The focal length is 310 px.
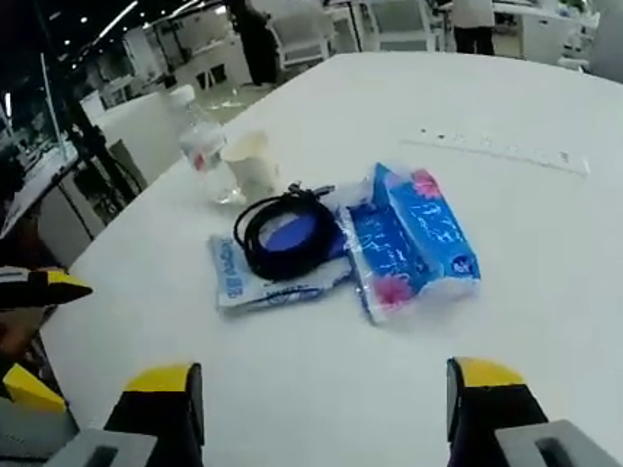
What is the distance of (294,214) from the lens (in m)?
0.352

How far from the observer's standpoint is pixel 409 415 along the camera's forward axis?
18.1cm

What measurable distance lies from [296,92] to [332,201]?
52.3 centimetres

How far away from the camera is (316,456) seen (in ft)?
0.575

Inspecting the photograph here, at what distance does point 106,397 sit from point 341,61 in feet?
3.411

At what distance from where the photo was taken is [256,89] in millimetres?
3535

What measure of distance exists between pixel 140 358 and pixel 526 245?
41.4 cm

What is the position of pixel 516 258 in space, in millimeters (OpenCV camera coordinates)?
(192, 23, 243)

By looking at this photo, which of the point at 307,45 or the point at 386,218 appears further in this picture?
the point at 307,45

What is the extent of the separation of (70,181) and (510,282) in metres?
1.968

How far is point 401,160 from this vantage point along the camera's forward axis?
399 millimetres

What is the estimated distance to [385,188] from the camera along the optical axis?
0.274 meters

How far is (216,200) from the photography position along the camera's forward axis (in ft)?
1.452

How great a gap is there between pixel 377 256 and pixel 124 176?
805 millimetres

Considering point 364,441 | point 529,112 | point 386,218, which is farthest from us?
point 529,112

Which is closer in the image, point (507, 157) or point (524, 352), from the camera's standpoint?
point (524, 352)

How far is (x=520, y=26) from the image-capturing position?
175.0cm

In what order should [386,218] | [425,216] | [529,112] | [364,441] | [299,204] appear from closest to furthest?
1. [364,441]
2. [425,216]
3. [386,218]
4. [299,204]
5. [529,112]

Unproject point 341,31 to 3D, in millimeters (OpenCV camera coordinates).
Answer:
(335, -2411, 3081)

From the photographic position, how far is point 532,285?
21.8cm

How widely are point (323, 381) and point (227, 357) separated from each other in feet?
0.304

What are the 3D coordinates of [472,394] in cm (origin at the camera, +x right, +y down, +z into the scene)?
(4.9, 4.9, 7.5)

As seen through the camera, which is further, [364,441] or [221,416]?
[221,416]
